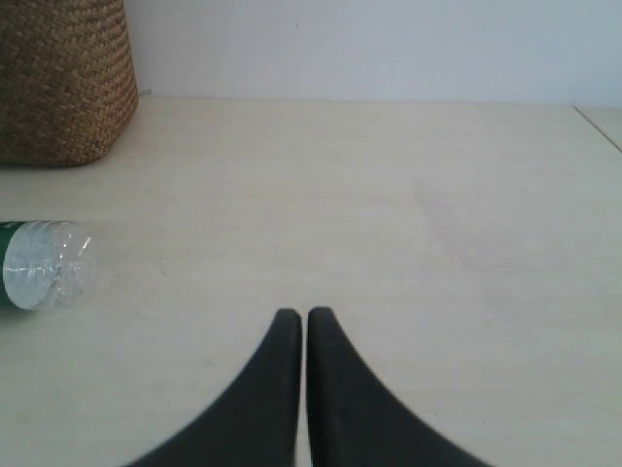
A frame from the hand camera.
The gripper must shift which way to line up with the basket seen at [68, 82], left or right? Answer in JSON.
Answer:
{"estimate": "left"}
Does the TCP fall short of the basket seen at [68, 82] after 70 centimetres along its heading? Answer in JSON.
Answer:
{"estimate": false}
